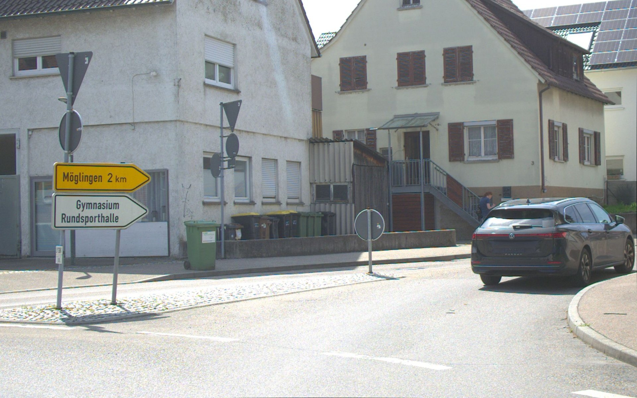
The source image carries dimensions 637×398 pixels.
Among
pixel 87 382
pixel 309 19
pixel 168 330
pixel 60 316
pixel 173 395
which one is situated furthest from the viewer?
pixel 309 19

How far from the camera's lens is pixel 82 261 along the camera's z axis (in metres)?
26.0

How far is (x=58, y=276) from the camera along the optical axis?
23.5 meters

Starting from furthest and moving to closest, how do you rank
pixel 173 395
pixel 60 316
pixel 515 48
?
pixel 515 48 > pixel 60 316 > pixel 173 395

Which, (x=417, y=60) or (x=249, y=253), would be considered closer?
(x=249, y=253)

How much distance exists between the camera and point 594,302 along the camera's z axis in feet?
50.9

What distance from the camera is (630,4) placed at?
5173 centimetres

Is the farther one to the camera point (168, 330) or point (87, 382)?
point (168, 330)

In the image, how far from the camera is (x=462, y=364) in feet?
35.4

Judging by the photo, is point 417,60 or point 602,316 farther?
point 417,60

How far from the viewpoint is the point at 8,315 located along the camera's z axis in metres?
15.3

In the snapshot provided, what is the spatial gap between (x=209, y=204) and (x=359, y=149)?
8.21 metres

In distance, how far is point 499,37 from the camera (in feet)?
127

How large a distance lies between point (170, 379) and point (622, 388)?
3782mm

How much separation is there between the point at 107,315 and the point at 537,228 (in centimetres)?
692

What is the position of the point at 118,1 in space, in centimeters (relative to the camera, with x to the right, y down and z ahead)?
(-490, -476, 2817)

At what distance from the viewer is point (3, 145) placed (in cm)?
3409

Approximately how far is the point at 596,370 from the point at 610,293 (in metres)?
6.35

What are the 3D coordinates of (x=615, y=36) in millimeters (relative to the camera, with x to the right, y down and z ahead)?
(13106, -6867, 49723)

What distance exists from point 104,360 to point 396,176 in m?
28.6

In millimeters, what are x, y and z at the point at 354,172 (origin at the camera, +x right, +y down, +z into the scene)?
(1194, -703, 35886)

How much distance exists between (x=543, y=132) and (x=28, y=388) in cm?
3072

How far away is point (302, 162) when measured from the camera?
35193 mm
